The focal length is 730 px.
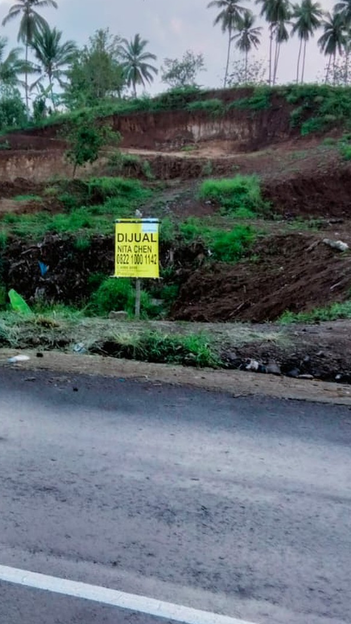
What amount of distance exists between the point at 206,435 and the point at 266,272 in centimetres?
1336

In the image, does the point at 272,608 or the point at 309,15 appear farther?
the point at 309,15

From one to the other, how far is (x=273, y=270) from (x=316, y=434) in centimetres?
1305

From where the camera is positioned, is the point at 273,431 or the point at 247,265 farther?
the point at 247,265

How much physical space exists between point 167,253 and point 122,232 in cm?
1127

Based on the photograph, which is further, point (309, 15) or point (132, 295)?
point (309, 15)

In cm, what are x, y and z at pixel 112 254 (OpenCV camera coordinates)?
(-192, -173, 2208)

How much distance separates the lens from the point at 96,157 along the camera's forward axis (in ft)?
113

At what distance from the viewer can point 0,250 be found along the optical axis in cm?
2364

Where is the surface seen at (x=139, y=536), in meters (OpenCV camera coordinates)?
(-0.21, 1.28, 4.14)

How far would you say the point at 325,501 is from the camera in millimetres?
4760

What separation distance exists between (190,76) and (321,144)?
30.1 metres

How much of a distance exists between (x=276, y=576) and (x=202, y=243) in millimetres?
18457

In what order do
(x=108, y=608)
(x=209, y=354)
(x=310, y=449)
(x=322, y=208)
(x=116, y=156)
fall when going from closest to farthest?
1. (x=108, y=608)
2. (x=310, y=449)
3. (x=209, y=354)
4. (x=322, y=208)
5. (x=116, y=156)

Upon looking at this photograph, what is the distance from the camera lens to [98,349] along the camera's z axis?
9.47 metres

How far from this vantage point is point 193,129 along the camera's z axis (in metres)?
48.9

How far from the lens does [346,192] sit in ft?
95.3

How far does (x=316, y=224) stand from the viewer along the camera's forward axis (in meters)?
24.1

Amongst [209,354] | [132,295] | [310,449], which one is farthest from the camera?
[132,295]

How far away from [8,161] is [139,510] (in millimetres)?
43521

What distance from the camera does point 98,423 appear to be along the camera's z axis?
20.6ft

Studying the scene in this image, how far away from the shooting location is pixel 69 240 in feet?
75.1

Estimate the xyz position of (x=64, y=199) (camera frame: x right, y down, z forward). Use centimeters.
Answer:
(-480, -489, 3145)
